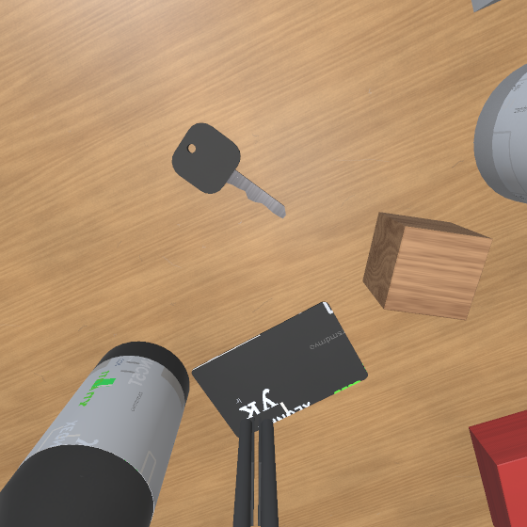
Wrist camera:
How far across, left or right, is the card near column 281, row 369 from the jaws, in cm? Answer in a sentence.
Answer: In the left-right direction, the card near column 281, row 369 is displaced from the claw by 1.3 centimeters to the right.
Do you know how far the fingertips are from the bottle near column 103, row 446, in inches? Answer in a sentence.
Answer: The bottle near column 103, row 446 sits 2.6 inches from the gripper's fingertips.
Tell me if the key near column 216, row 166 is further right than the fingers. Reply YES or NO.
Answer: NO
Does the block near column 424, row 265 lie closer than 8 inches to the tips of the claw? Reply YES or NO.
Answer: YES
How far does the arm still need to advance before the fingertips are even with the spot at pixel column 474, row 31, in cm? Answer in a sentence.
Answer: The forward offset of the spot at pixel column 474, row 31 from the gripper's fingertips along the gripper's axis is 10.0 centimeters.
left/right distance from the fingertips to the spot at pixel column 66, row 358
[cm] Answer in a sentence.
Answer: The arm's lateral step to align the jaws with the spot at pixel column 66, row 358 is 10.6 centimeters to the left.
